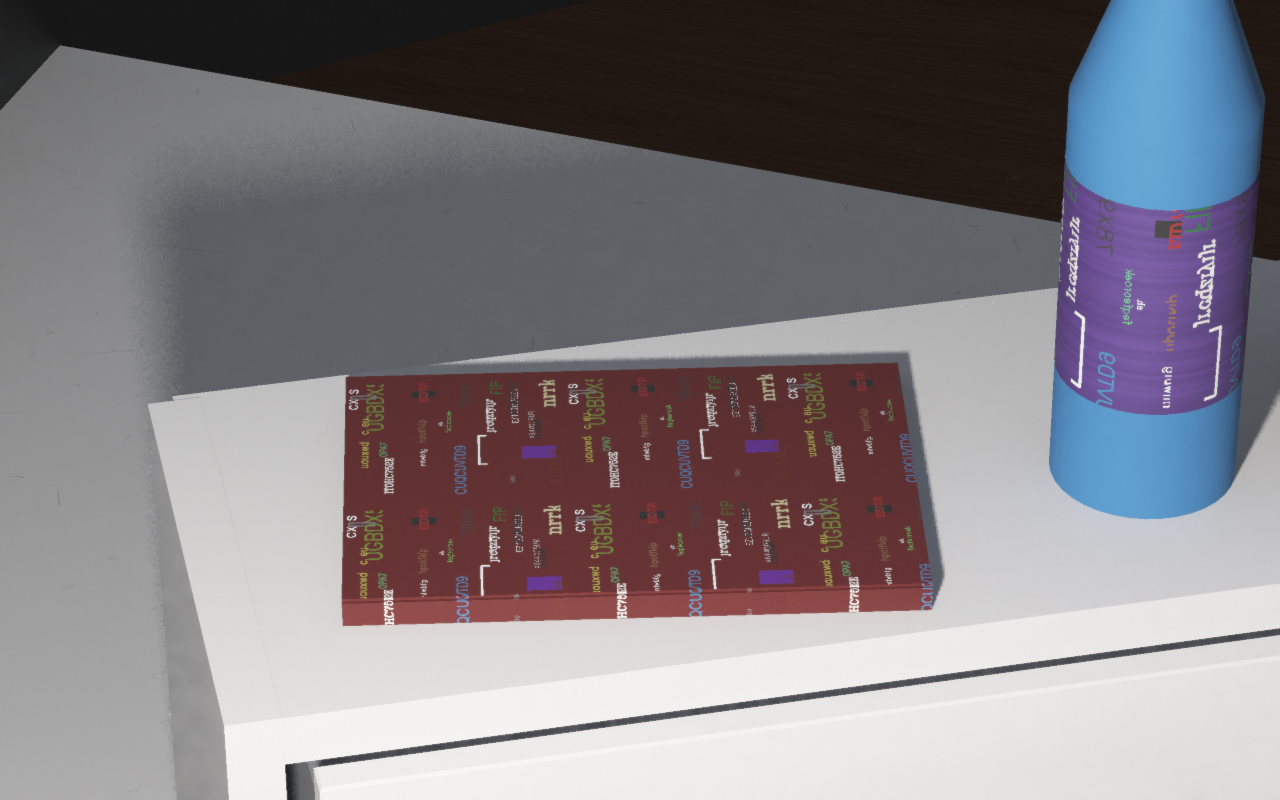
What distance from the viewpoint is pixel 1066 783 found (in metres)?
1.48

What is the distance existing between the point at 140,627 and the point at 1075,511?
1.835 ft

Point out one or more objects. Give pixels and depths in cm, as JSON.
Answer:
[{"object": "book", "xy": [630, 495], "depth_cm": 149.7}]

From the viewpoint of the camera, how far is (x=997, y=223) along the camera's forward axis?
7.225 ft

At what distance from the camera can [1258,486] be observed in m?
1.52

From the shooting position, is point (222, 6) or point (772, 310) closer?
point (772, 310)

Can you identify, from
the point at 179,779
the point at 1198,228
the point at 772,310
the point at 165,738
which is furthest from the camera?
the point at 772,310

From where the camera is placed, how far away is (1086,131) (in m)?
1.44

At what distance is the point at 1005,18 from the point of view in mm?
3694

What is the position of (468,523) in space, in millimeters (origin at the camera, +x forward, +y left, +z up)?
(1484, 54, -39)

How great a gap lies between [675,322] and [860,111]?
1463 mm

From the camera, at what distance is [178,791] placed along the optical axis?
5.374 ft

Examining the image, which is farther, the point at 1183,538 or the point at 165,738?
the point at 165,738

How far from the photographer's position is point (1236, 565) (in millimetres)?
1480

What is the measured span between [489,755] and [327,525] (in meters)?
0.11

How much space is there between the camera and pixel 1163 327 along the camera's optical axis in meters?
1.46

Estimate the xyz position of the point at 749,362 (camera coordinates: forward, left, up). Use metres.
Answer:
(1.578, -0.037, 0.013)

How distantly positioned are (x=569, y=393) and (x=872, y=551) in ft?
0.43
